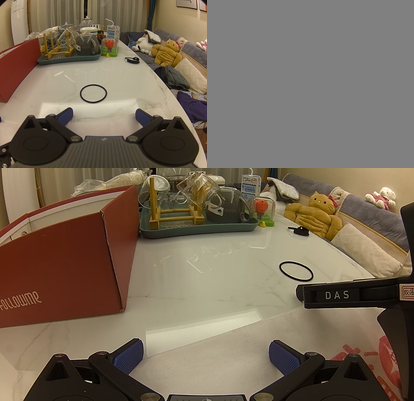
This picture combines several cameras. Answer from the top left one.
1. For the toy dome at <110, 47> and the spot at <53, 70>, how much farther from the camera is the first (cm)? Answer in a sentence.
Depth-wise, the toy dome at <110, 47> exceeds the spot at <53, 70> by 7.7 centimetres.
2. How far do you reckon the toy dome at <110, 47> is from the teal tray at <69, 58> (cm)? Answer in a sentence.
As the crow flies, the toy dome at <110, 47> to the teal tray at <69, 58> is 15.8 centimetres.
3. Estimate, in the real 3D scene, the distance from the spot at <53, 70> to the milk carton at <113, 32>. [cm] Answer in a sentence.
The spot at <53, 70> and the milk carton at <113, 32> sit about 32.5 centimetres from each other.
